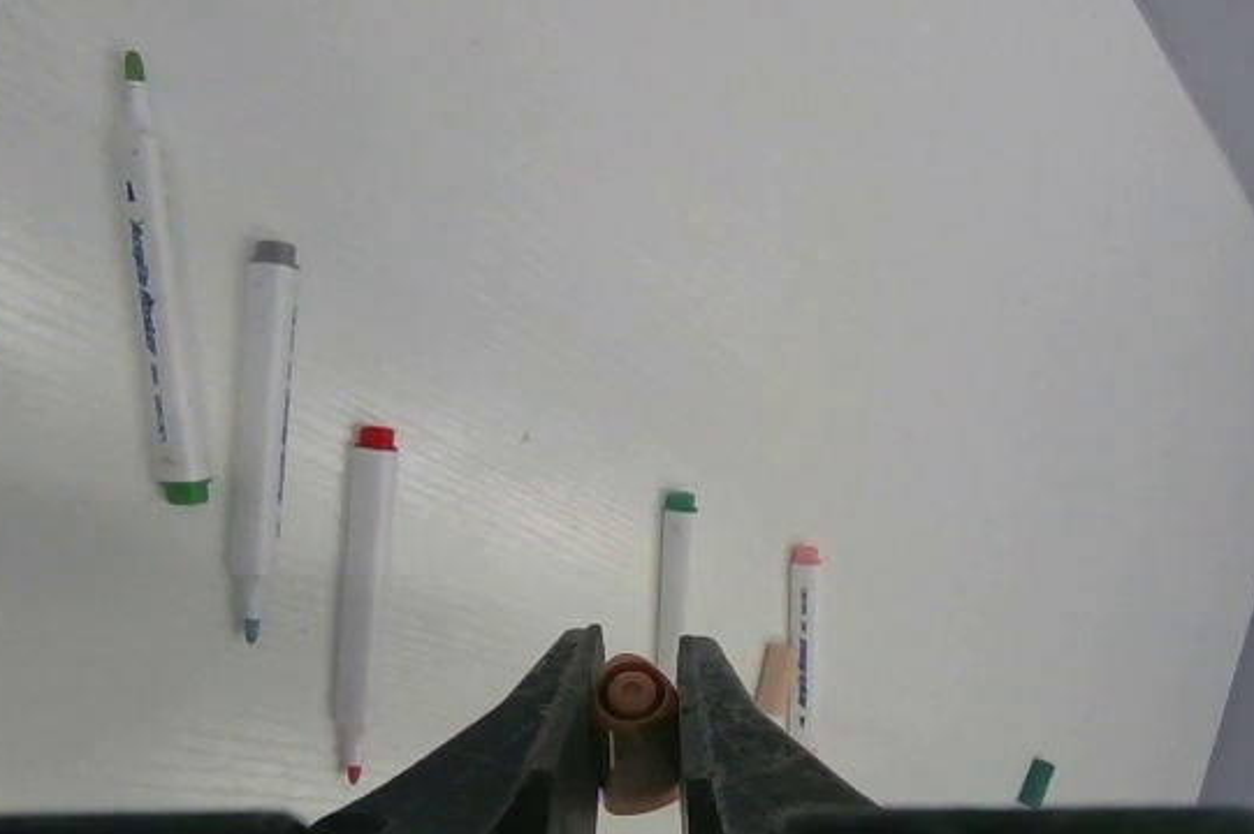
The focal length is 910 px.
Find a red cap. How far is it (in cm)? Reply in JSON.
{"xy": [378, 439], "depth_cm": 27.1}
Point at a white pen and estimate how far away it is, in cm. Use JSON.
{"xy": [265, 357], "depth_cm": 24.7}
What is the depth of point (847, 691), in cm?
43.7
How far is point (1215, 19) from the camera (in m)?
0.512
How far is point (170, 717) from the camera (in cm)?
25.1
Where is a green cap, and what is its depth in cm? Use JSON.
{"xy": [177, 492], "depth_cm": 24.2}
